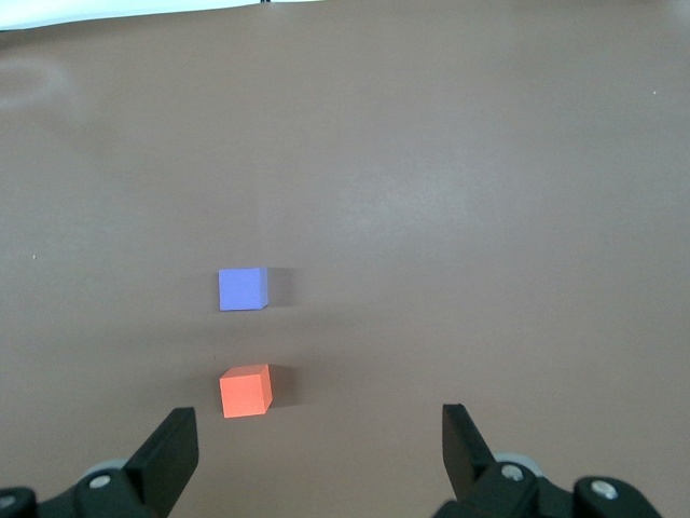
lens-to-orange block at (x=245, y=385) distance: 618 mm.
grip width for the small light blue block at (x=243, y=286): 69 mm.
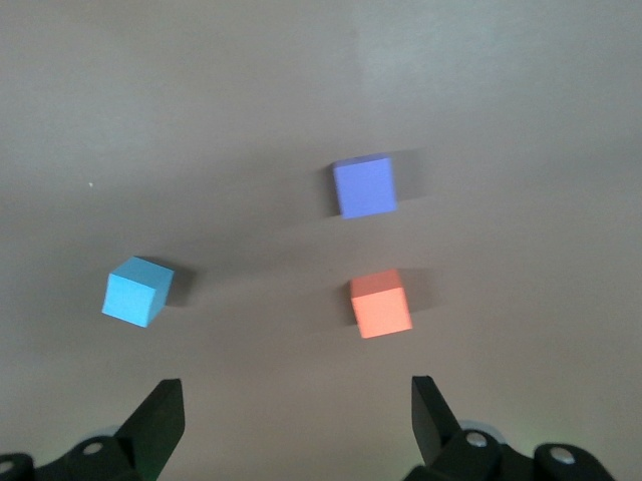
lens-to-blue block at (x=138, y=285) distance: 487 mm.
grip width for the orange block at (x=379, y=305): 64 mm.
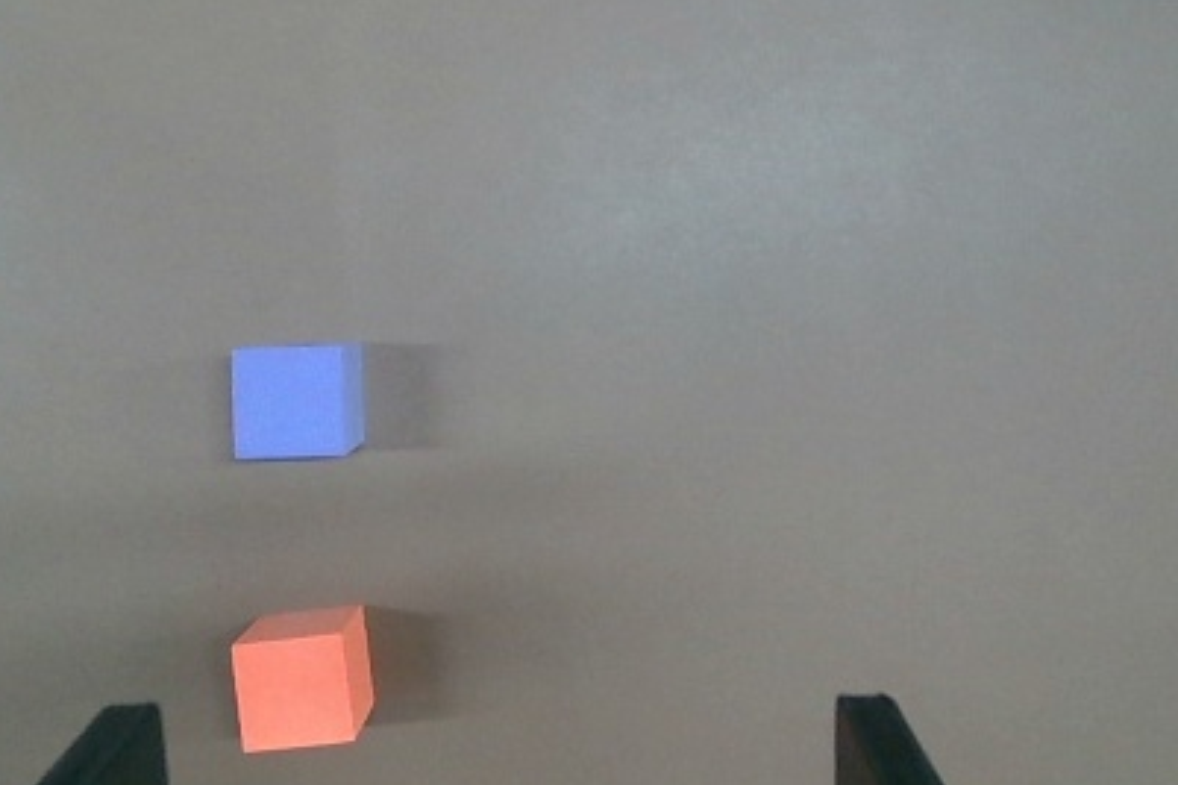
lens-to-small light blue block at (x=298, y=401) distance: 613 mm.
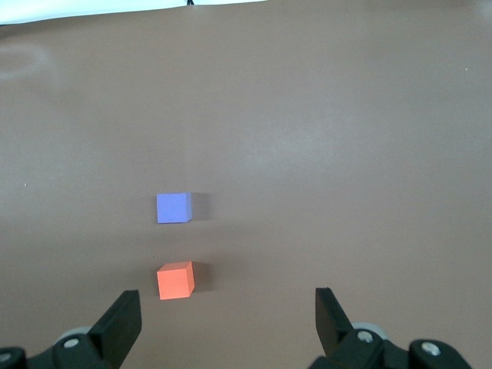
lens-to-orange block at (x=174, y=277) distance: 618 mm.
